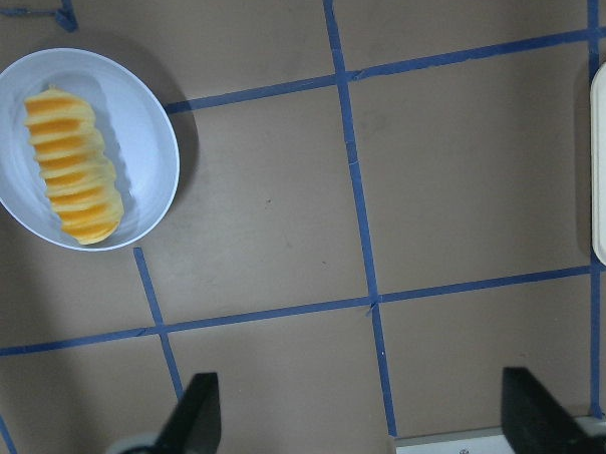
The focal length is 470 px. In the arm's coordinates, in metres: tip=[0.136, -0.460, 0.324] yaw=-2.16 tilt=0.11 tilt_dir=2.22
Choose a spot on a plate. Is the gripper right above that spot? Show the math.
Plate: at (141, 147)
Where the gripper would land: (346, 199)
Offset right in the picture ≈ -0.208 m
Offset up in the picture ≈ 0.059 m
Picture right, in the arm's axes = (cos(yaw), sin(yaw)) = (cos(-2.16), sin(-2.16)) = (-0.556, -0.831)
Picture up, in the arm's axes = (-sin(yaw), cos(yaw)) = (0.831, -0.556)
Move = offset right × picture right + offset up × picture up = -0.208 × (-0.556, -0.831) + 0.059 × (0.831, -0.556) = (0.165, 0.140) m
Goal = tip + move = (0.136, -0.460) + (0.165, 0.140) = (0.301, -0.320) m
Distance to move = √(0.165² + 0.140²) = 0.216 m
Lined up (within 0.02 m)? 0.216 ≥ 0.02, so no
